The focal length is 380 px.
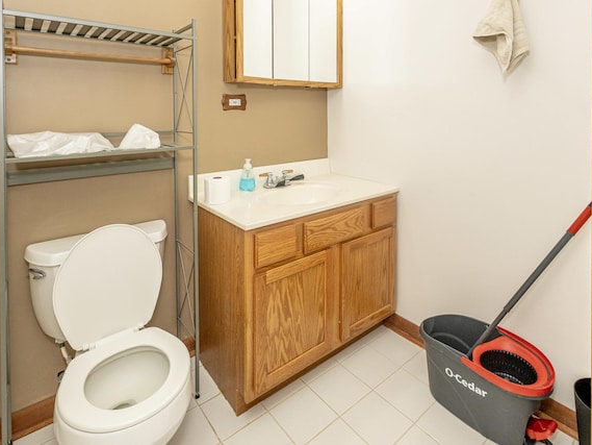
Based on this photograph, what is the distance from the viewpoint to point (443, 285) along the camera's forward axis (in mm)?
1986

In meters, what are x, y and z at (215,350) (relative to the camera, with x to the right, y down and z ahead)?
(-0.39, 0.62, 1.83)

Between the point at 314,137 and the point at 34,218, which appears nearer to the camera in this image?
the point at 34,218

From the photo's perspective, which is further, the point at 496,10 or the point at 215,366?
the point at 215,366

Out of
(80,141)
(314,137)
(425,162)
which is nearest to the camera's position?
(80,141)

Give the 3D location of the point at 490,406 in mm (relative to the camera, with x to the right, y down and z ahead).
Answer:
(774, 732, 1482)

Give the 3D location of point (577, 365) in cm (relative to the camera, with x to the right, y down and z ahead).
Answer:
(116, 58, 152)

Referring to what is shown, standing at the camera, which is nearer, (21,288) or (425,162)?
(21,288)

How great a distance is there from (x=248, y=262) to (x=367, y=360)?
0.99 metres

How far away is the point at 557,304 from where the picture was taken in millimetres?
1554

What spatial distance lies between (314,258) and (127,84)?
3.67ft

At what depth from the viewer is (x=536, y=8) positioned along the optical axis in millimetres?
1450

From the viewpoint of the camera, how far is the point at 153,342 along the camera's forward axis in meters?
1.48

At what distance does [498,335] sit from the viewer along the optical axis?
167 cm

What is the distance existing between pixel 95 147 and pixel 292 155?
1186 millimetres

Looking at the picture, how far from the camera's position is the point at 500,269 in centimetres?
173

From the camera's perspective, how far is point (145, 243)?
5.06 feet

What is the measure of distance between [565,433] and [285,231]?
1436 mm

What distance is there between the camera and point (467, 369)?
152 centimetres

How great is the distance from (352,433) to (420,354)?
0.70m

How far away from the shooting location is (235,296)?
1.59 m

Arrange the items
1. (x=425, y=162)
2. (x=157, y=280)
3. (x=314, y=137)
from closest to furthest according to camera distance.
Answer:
(x=157, y=280)
(x=425, y=162)
(x=314, y=137)

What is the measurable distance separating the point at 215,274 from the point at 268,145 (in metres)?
0.85
